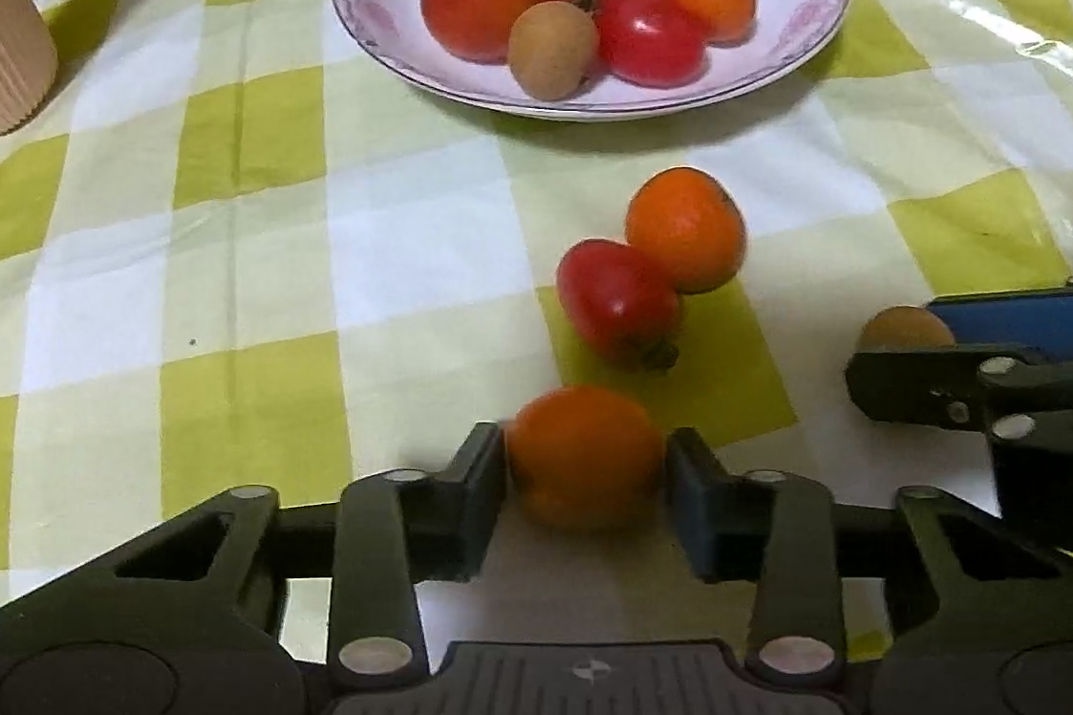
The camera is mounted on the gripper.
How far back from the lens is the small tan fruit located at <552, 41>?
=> around 8.0 inches
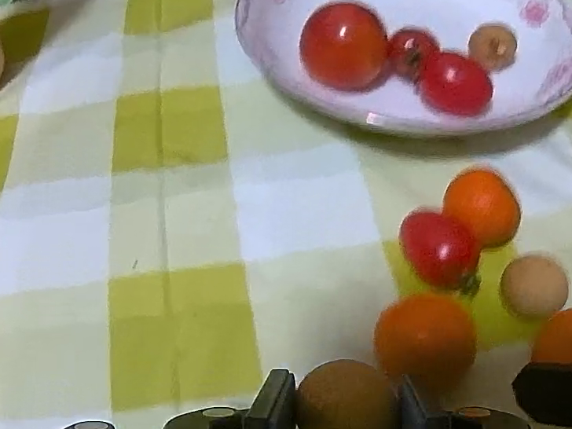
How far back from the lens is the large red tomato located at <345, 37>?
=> around 10.3 inches
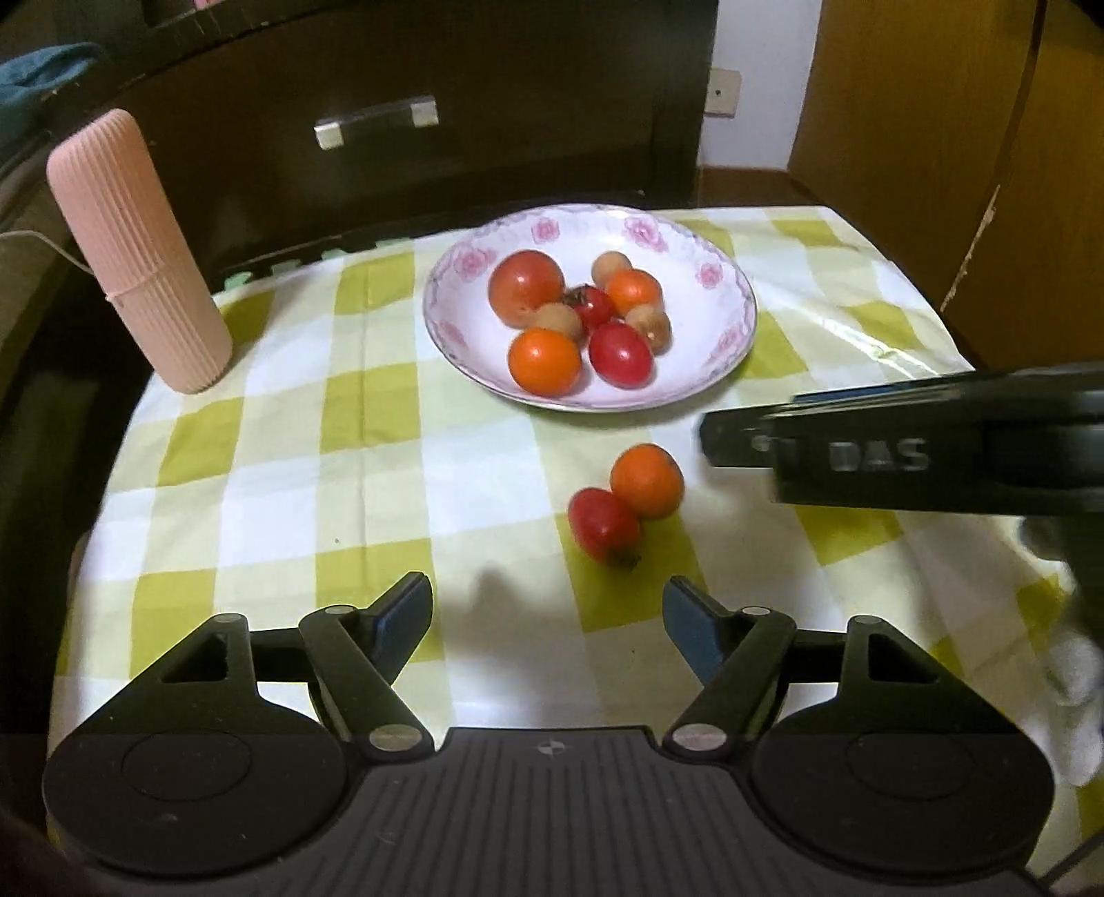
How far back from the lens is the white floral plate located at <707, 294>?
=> around 11.5 inches
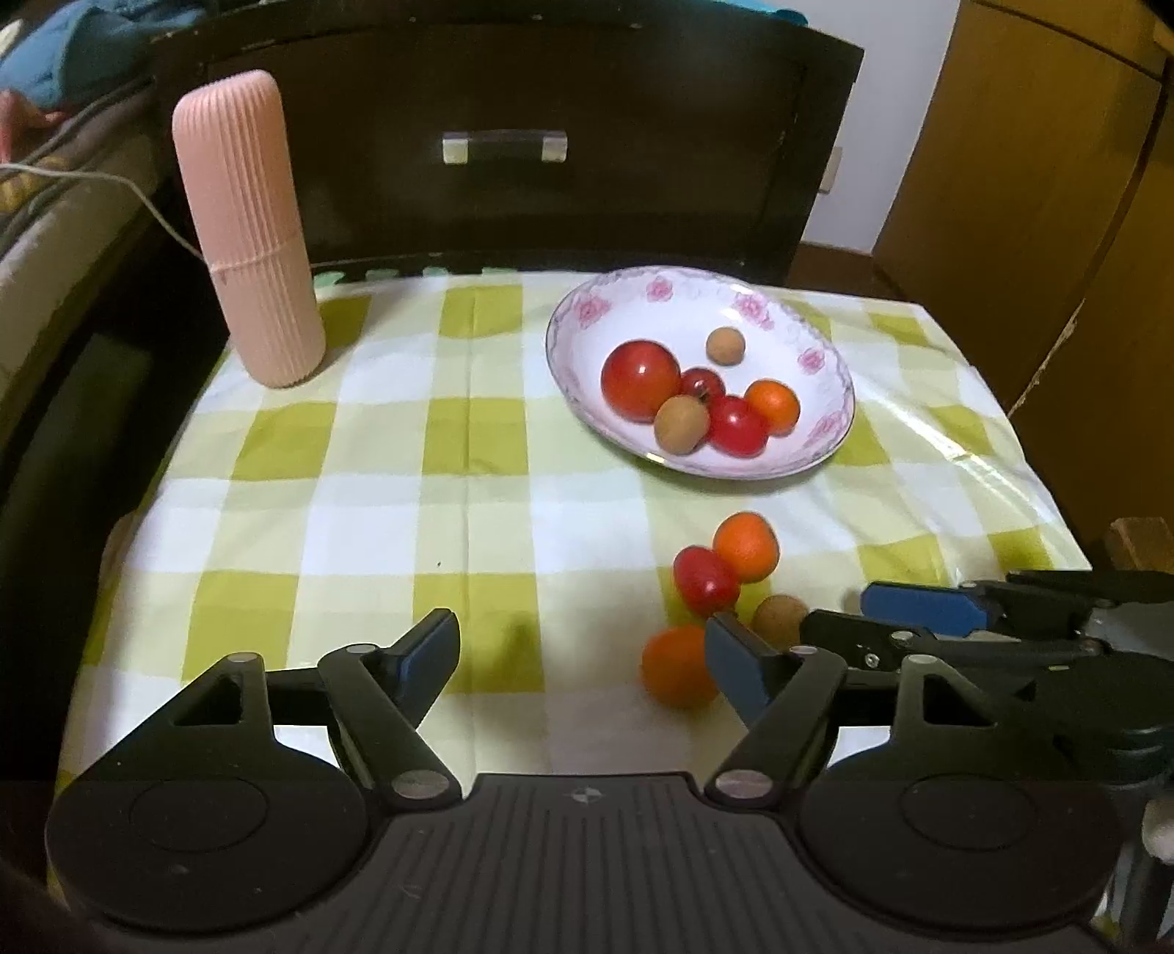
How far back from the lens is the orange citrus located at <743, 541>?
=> around 9.5 inches
